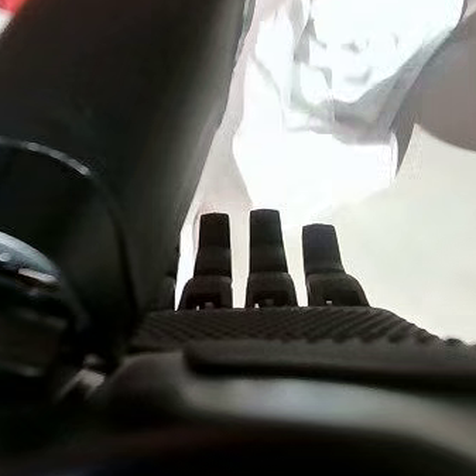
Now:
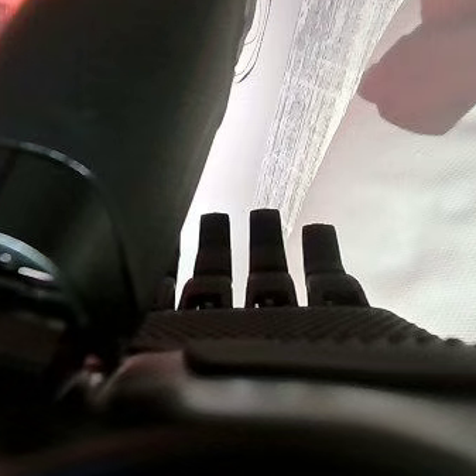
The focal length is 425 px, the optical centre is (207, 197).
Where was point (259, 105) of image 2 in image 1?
out of view
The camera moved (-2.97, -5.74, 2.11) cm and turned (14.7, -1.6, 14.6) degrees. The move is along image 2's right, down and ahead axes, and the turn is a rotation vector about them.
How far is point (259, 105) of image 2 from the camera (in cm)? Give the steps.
Same point in image 1: out of view, so can't triangulate
Estimated depth: about 175.5 cm
